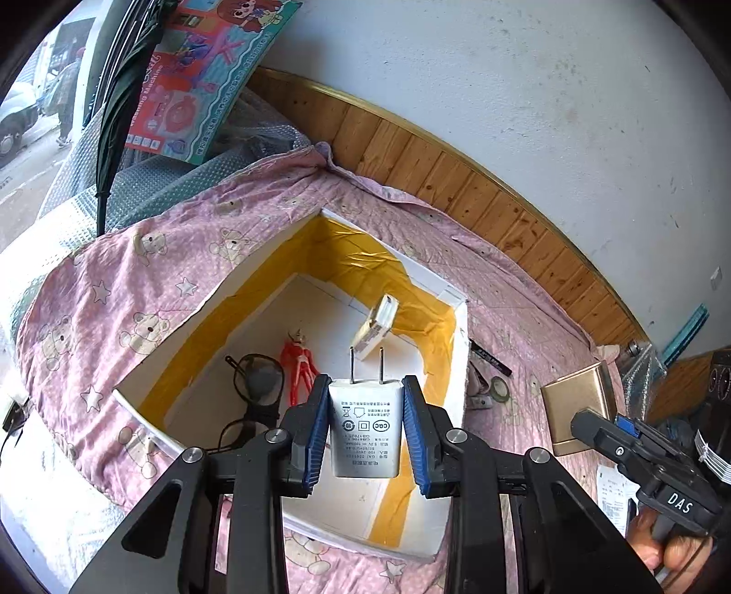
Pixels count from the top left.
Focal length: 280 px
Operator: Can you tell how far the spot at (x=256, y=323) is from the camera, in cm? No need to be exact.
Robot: 31cm
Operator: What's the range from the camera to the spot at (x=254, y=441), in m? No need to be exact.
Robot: 0.07m
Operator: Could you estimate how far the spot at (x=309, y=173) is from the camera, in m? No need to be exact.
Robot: 0.61m
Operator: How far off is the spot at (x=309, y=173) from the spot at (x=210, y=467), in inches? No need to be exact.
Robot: 26in
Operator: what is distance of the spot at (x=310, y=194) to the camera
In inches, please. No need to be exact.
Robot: 22in
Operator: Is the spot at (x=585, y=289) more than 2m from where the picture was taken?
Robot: nope
